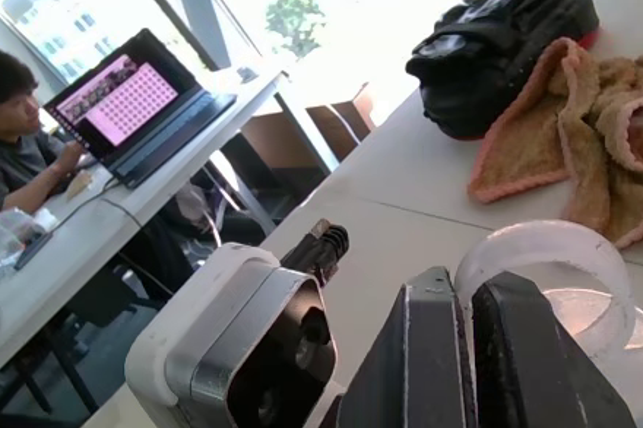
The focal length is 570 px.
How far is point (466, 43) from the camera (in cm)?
57.9
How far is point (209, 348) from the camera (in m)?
0.121
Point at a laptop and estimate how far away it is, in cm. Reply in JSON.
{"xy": [139, 107], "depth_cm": 150.5}
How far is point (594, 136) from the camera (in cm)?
46.5
